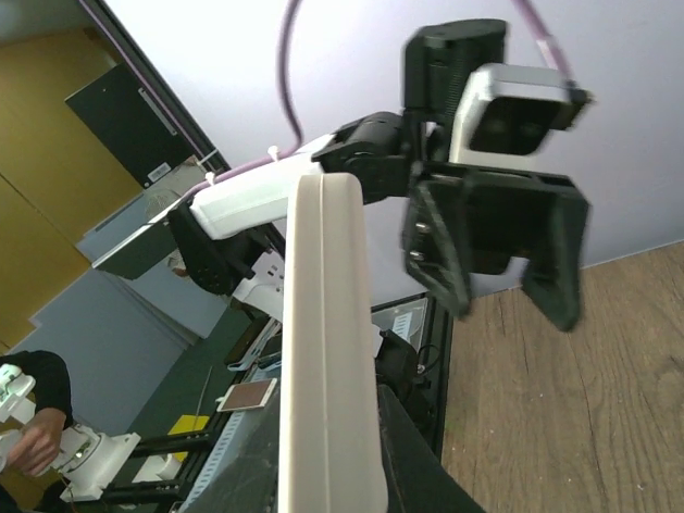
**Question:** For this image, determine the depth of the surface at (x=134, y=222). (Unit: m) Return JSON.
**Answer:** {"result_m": 3.543}

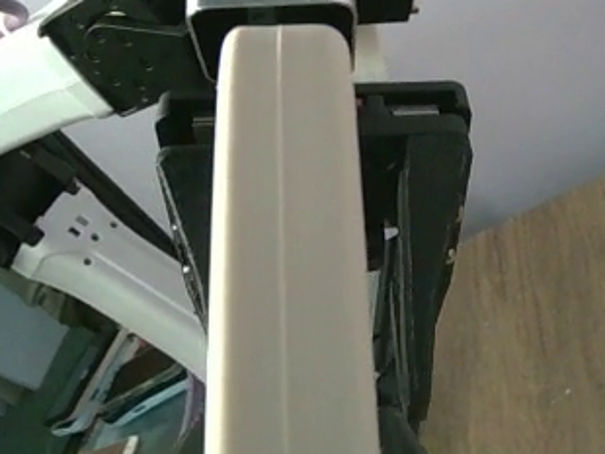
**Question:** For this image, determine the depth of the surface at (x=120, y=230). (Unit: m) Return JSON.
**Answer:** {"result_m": 0.549}

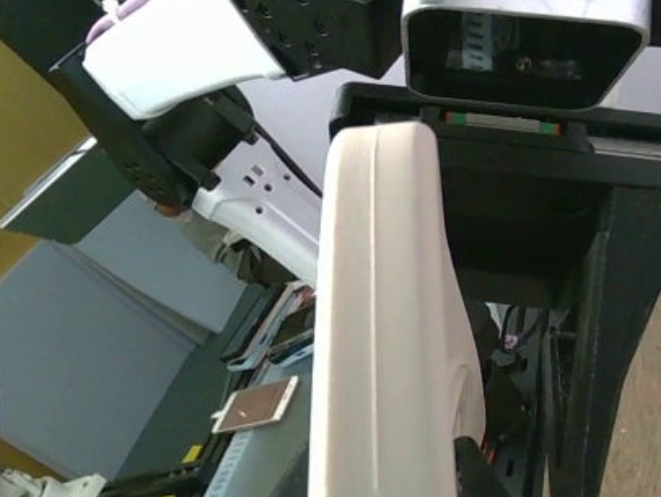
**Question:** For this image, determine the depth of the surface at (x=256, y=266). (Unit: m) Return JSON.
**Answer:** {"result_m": 1.598}

